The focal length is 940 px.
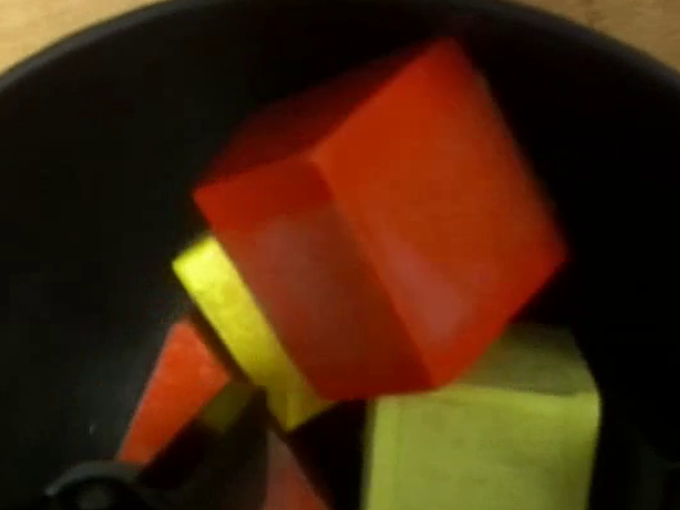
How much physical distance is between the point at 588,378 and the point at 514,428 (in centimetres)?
1.5

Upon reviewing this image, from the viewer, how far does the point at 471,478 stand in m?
0.15

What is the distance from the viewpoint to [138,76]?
0.446 feet

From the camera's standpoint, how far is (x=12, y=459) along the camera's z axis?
181mm

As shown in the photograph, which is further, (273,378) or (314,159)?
(273,378)

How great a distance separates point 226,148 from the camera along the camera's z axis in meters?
0.15

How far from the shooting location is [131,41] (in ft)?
0.42

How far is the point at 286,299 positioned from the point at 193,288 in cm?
2.5

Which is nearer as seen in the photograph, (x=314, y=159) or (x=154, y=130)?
(x=314, y=159)

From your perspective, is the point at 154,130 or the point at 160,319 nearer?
the point at 154,130

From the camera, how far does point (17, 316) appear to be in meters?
0.17

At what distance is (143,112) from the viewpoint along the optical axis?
0.475ft

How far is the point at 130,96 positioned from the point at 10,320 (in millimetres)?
56

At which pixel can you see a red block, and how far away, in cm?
(393, 219), 12.8 cm

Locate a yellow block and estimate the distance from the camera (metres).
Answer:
(485,469), 0.146 metres

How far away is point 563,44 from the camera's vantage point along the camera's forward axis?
125 mm

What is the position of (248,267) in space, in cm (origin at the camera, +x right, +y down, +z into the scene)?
(-1.4, 0.2, 13.9)

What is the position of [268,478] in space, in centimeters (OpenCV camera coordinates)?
(-1.3, 3.9, 16.0)
